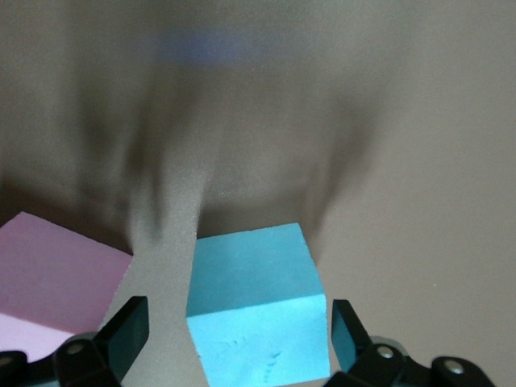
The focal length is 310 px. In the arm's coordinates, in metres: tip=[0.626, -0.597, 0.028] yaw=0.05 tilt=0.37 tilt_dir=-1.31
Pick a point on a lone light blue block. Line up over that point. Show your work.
Lone light blue block: pixel (258, 310)
Where the gripper would land: (240, 315)
Offset right in the image: about 0.007 m
Offset up in the image: about 0.026 m
Image right, in the arm's axes = (cos(yaw), sin(yaw)) = (cos(0.05), sin(0.05)) = (0.999, 0.050)
Image up, in the arm's axes = (-sin(yaw), cos(yaw)) = (-0.050, 0.999)
Move = offset right * image right + offset up * image up = 0.007 * (0.999, 0.050) + 0.026 * (-0.050, 0.999) = (0.006, 0.026) m
Goal = tip + move = (0.626, -0.597) + (0.006, 0.026) = (0.632, -0.571) m
Distance to move = sqrt(0.006^2 + 0.026^2) = 0.027 m
Lined up to begin with (within 0.02 m)? 0.027 >= 0.02, so no
